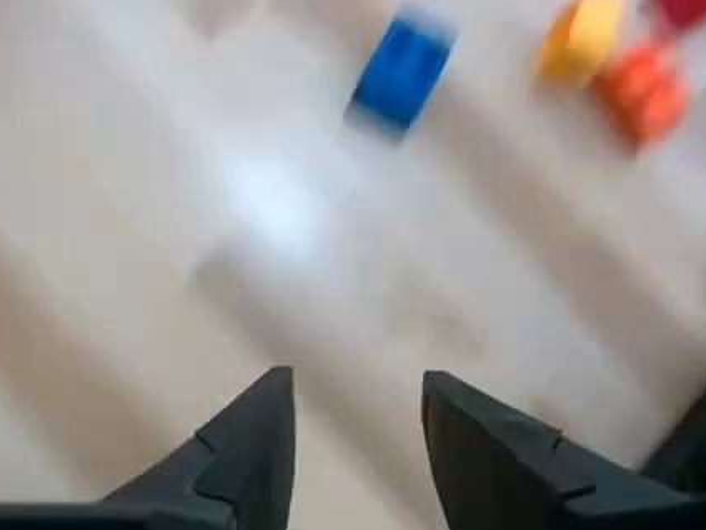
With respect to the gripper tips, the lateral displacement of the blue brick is 33 mm to the right.
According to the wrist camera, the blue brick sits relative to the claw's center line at 70 mm up.
